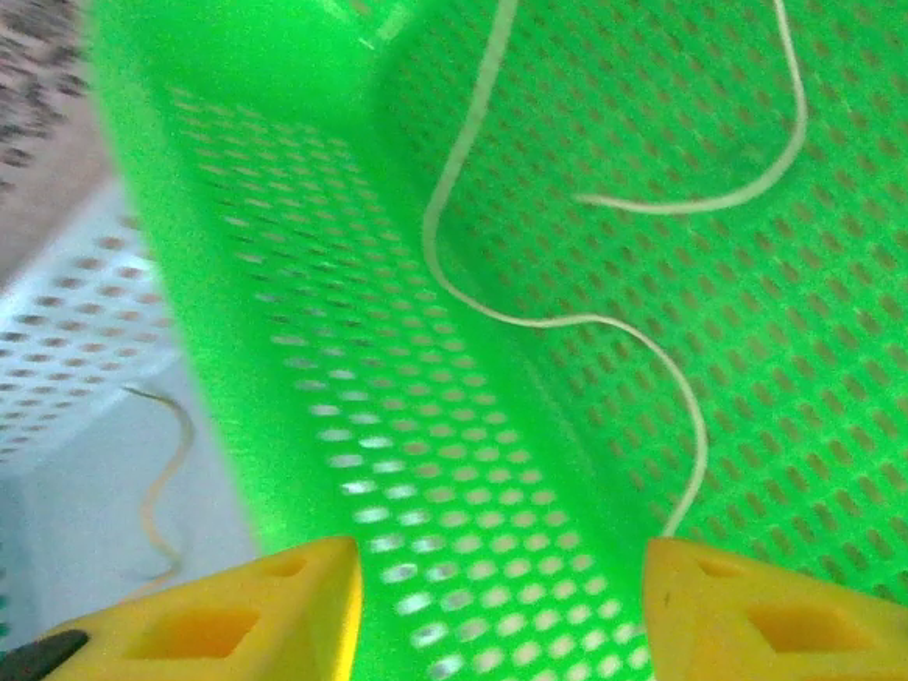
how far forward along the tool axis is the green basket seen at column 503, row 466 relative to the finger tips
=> The green basket seen at column 503, row 466 is 75 mm ahead.
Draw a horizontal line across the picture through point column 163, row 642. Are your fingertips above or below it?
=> In the picture, the fingertips are above point column 163, row 642.
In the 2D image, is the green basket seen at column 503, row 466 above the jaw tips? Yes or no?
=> Yes.
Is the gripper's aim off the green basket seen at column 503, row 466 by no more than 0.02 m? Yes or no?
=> No.
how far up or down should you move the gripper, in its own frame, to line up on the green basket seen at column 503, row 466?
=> Move 39 mm down.
